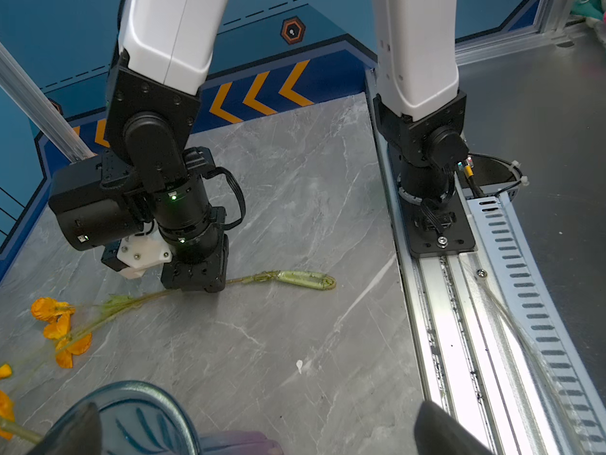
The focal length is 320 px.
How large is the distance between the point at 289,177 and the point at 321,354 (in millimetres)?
279

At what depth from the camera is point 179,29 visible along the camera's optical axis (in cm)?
20.3

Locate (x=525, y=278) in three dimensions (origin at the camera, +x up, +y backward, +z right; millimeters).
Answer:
(-52, -380, 233)

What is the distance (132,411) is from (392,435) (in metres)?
0.250

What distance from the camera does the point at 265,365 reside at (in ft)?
1.214

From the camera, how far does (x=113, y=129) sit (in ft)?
0.741

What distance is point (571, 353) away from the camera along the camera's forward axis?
333 mm

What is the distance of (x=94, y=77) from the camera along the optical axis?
657mm

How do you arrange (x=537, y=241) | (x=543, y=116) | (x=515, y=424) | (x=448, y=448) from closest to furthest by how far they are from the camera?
(x=448, y=448) < (x=515, y=424) < (x=537, y=241) < (x=543, y=116)

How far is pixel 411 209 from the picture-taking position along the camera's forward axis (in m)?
0.449

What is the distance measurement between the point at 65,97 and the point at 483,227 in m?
0.857

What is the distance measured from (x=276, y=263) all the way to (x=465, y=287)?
22.6 cm

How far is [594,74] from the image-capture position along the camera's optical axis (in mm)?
533

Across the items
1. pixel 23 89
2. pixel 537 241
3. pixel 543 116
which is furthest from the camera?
pixel 23 89

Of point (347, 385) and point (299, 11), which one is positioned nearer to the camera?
point (347, 385)

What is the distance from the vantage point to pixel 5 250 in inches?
23.25

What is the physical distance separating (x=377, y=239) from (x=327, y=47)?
0.390 meters

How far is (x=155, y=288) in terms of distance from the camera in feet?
1.519

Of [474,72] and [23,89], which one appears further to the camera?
[23,89]

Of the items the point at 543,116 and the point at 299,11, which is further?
the point at 299,11

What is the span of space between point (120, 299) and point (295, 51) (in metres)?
0.529

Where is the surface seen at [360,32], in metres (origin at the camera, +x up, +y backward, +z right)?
(0.333, -0.621, 0.101)

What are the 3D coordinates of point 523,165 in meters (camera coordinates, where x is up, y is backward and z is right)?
(0.074, -0.465, 0.280)
